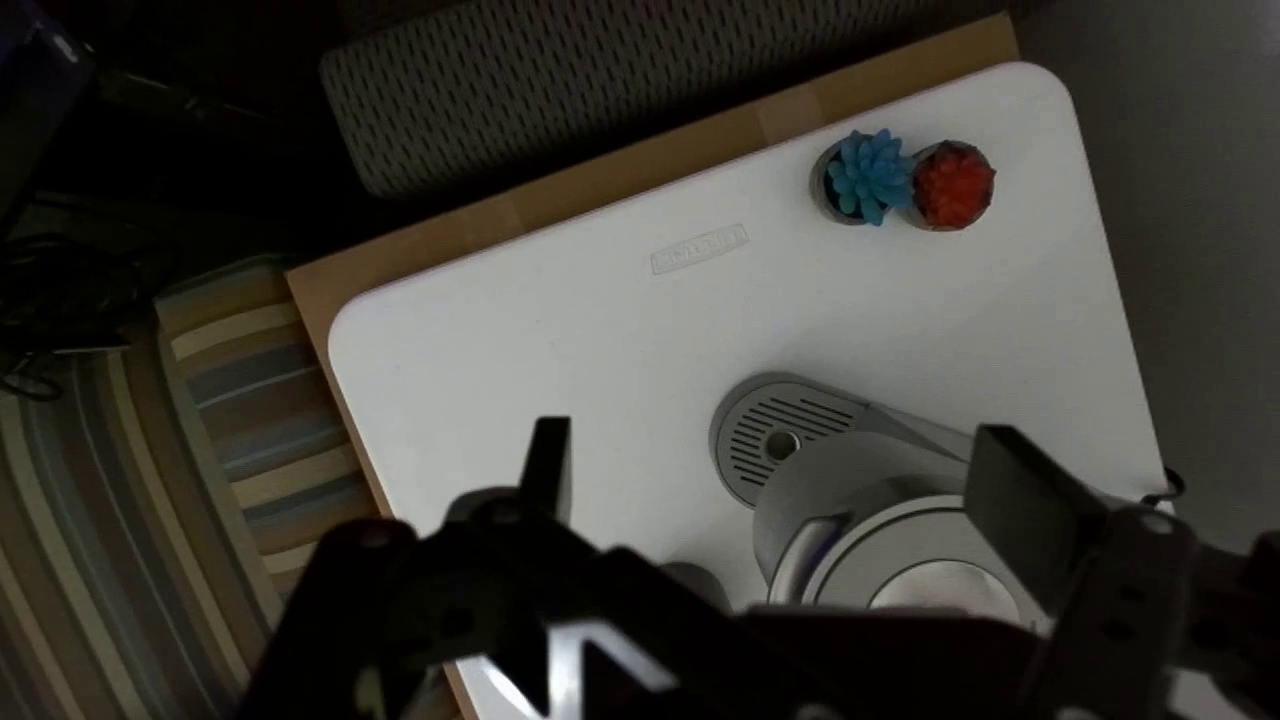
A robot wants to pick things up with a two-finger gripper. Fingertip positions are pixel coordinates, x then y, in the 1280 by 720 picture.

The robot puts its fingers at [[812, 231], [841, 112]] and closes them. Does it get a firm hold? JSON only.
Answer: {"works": false, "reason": "off_balance"}

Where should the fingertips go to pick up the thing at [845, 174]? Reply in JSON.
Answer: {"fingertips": [[831, 222], [926, 131]]}

